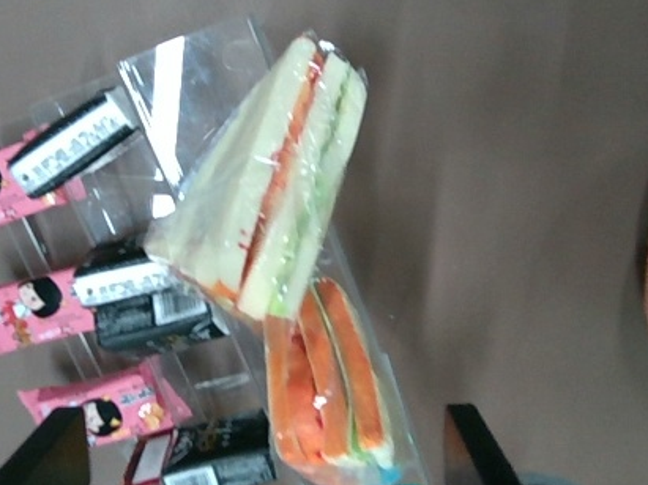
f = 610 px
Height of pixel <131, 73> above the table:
15 cm
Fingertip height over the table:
34 cm
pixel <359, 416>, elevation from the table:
25 cm
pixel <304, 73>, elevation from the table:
18 cm
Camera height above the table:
48 cm
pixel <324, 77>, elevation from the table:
17 cm
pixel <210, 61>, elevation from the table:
15 cm
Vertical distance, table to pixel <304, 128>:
20 cm
